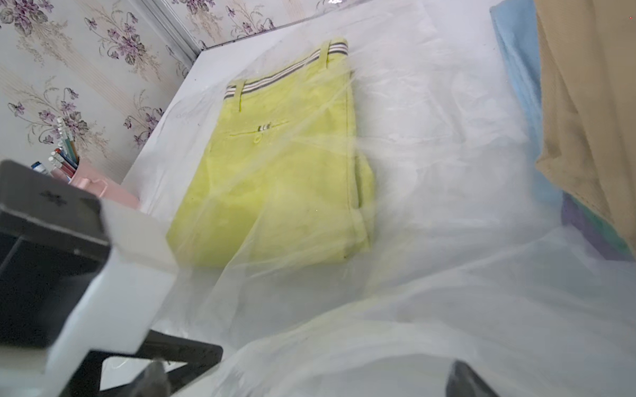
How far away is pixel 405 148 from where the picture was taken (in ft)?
1.304

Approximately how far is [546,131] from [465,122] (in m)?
0.140

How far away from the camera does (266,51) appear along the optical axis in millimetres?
661

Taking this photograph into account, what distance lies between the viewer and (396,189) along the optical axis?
375 millimetres

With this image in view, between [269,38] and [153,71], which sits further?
[153,71]

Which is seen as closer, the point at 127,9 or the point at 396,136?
the point at 396,136

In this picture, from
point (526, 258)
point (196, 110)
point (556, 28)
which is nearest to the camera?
point (556, 28)

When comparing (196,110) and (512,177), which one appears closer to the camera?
(512,177)

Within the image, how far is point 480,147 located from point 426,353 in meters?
0.189

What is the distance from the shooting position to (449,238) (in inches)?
12.81

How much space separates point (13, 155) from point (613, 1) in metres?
0.799

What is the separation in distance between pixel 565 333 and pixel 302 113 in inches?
13.35

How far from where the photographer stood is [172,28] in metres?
0.807

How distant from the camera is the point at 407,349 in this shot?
297 millimetres

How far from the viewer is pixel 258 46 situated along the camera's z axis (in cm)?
68.8

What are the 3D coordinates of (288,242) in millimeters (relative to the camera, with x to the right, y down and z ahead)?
(-33, 45, 401)

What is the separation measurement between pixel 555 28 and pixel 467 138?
132 mm

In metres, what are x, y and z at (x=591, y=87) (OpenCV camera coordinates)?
(0.157, -0.060, 0.211)

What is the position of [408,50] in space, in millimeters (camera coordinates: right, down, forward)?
(122, -189, 482)

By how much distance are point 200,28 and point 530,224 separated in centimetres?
77.3

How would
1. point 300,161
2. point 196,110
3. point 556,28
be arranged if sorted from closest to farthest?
1. point 556,28
2. point 300,161
3. point 196,110

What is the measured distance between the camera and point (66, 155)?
1.572 ft

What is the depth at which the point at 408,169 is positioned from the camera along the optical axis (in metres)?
0.382
